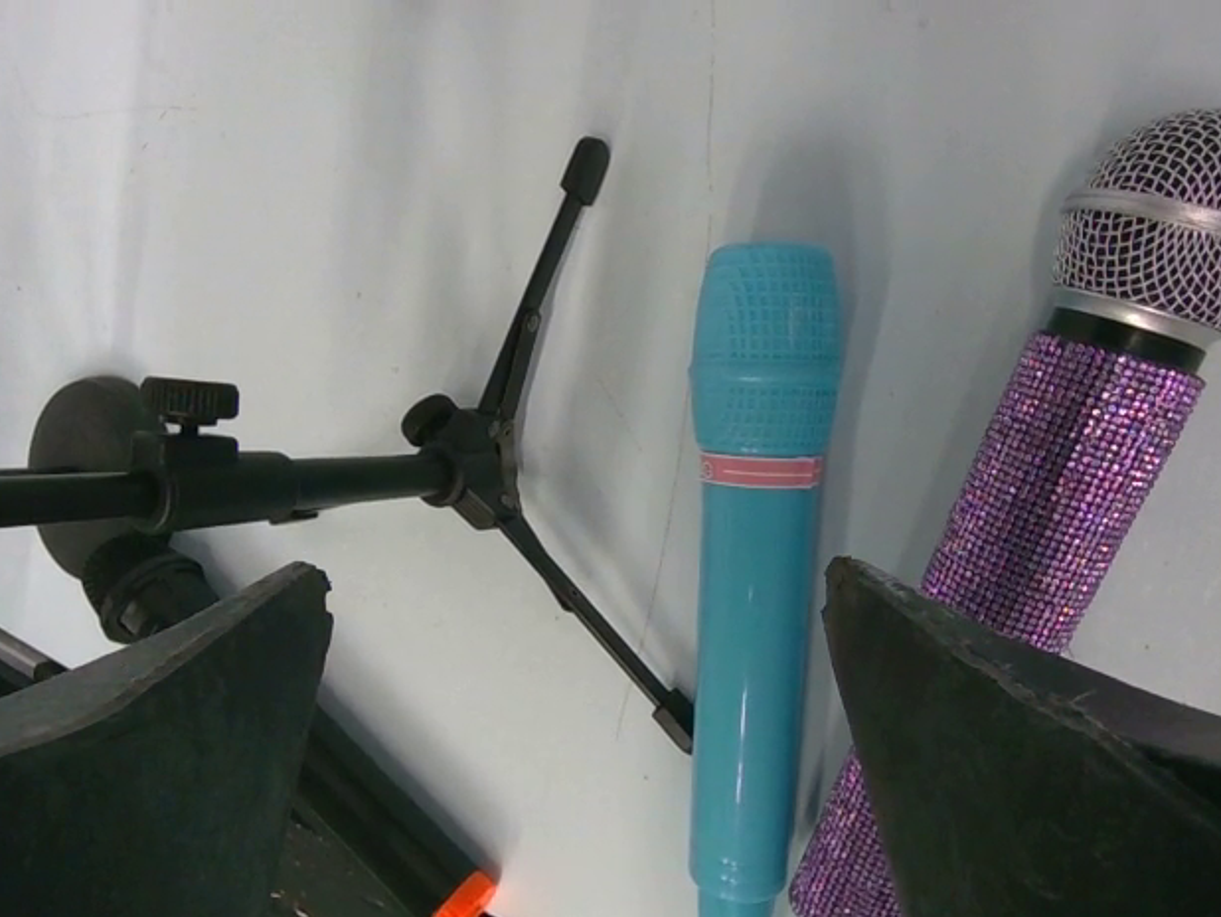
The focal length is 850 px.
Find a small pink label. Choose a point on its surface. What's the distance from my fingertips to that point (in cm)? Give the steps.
Where the fingertips would meet: at (574, 575), depth ≈ 14.9 cm
Small pink label: at (726, 469), depth ≈ 25.1 cm
Forward = object depth - fingertip depth = 25.1 - 14.9 = 10.2 cm
Right of the fingertips ≈ 4.4 cm
Down from the fingertips ≈ -2.0 cm
Straight-line distance = sqrt(forward^2 + right^2 + down^2) = sqrt(10.2^2 + 4.4^2 + (-2.0)^2) = 11.3 cm
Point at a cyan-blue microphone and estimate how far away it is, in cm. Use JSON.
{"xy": [765, 334], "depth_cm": 23.8}
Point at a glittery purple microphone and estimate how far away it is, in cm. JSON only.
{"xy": [1184, 226], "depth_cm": 18.6}
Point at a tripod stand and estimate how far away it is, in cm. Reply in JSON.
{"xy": [131, 469], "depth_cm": 19.5}
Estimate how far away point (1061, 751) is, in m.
0.078
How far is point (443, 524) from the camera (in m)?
0.349
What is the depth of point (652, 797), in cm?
30.9
